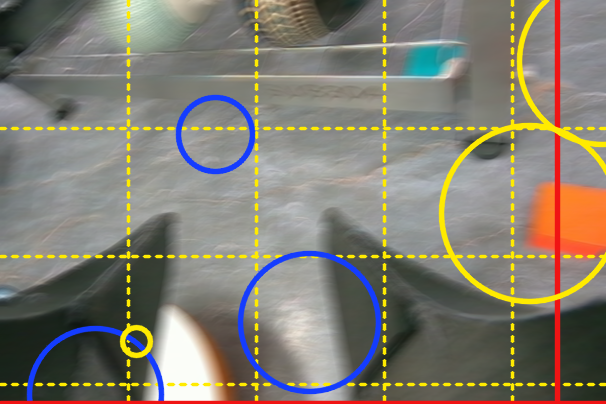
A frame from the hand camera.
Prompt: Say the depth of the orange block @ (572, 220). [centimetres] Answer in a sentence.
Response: The orange block @ (572, 220) sits about 17.5 cm away.

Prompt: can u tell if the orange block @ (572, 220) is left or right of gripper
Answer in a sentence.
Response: That's right.

